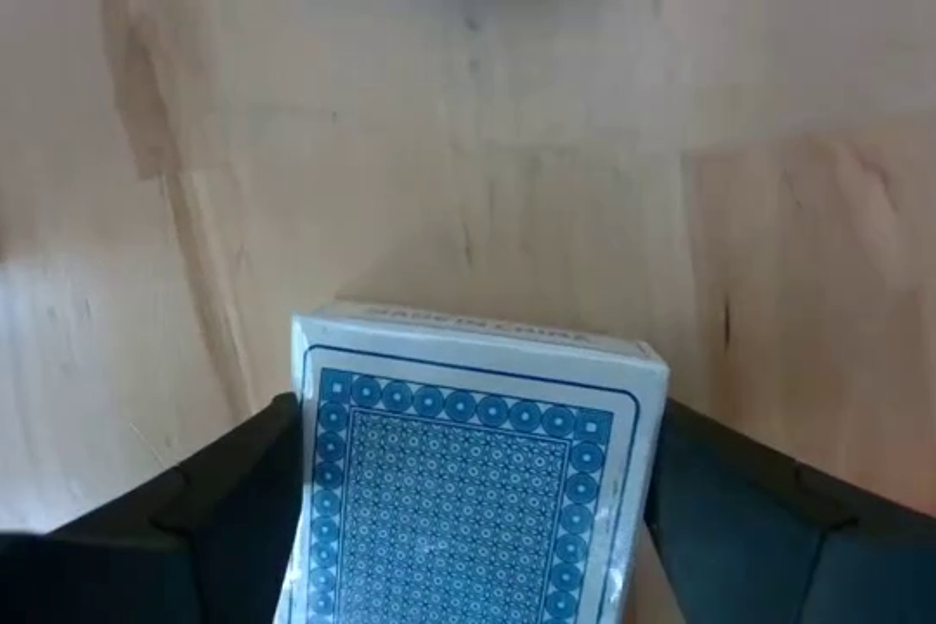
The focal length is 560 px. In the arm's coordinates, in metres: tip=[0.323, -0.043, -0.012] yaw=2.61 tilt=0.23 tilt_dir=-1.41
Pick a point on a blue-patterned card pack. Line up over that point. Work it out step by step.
Blue-patterned card pack: pixel (481, 422)
Where the gripper would land: (470, 415)
Error right in the picture ≈ 0.002 m
Error up in the picture ≈ 0.006 m
Picture right, in the arm's axes = (cos(yaw), sin(yaw)) = (cos(2.61), sin(2.61)) = (-0.862, 0.507)
Picture up, in the arm's axes = (-sin(yaw), cos(yaw)) = (-0.507, -0.862)
Move = error right × picture right + error up × picture up = 0.002 × (-0.862, 0.507) + 0.006 × (-0.507, -0.862) = (-0.005, -0.004) m
Goal = tip + move = (0.323, -0.043) + (-0.005, -0.004) = (0.318, -0.047) m
Distance to move = √((-0.005)² + (-0.004)²) = 0.006 m
Already lined up (within 0.02 m)? 0.006 < 0.02, so yes
